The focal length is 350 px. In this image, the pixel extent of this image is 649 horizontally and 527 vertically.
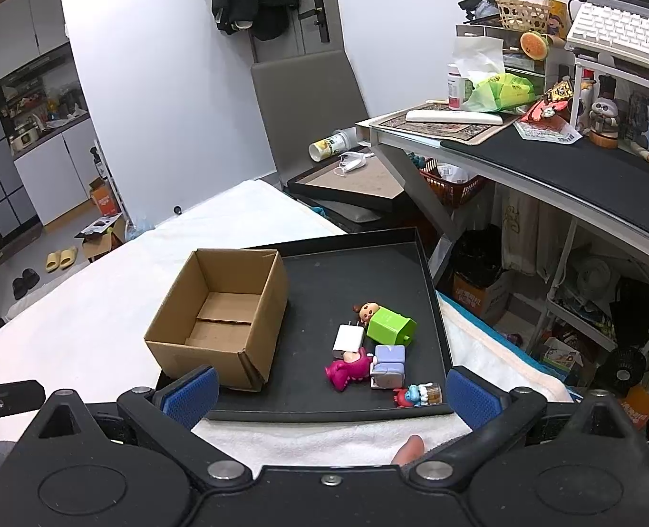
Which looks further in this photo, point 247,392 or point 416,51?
point 416,51

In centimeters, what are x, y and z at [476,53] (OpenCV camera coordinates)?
(28.8, -41.0, 55.2)

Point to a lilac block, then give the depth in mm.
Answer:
(388, 366), 426 mm

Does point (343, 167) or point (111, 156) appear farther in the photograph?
point (111, 156)

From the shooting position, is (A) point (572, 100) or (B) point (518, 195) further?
(B) point (518, 195)

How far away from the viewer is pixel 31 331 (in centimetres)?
66.1

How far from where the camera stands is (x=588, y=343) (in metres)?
0.771

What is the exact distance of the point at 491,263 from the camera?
0.903 metres

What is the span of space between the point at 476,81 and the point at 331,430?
2.003ft

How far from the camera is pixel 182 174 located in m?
1.807

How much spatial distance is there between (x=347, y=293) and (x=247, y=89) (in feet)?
5.379

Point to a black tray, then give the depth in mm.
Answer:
(358, 259), 651 mm

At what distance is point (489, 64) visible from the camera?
1.820 feet

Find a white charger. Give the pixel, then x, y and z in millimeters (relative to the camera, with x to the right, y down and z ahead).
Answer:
(349, 340), at (35, 109, 494)

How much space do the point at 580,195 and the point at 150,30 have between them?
1.887 meters

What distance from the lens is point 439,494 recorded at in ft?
0.155

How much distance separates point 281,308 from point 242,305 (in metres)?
0.093

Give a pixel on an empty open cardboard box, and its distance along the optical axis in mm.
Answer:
(221, 326), 564 mm

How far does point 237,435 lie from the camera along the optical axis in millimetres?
413

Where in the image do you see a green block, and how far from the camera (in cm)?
(389,326), 46.7 cm

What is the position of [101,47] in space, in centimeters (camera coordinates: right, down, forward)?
(-108.2, -107.1, 123.8)

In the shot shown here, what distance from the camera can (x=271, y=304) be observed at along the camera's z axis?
0.505 m

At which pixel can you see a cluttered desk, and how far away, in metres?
(582, 169), 0.384 metres
